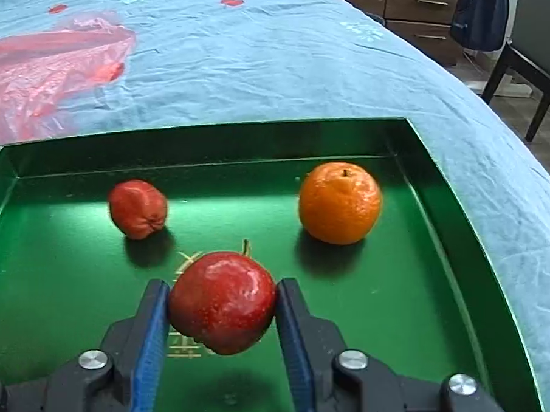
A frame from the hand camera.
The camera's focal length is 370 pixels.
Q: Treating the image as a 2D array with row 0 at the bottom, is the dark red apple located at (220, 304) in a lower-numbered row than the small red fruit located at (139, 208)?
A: yes
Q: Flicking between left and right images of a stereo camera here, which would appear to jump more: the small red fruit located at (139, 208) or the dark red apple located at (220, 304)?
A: the dark red apple
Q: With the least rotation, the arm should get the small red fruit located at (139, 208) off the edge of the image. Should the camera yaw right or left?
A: right
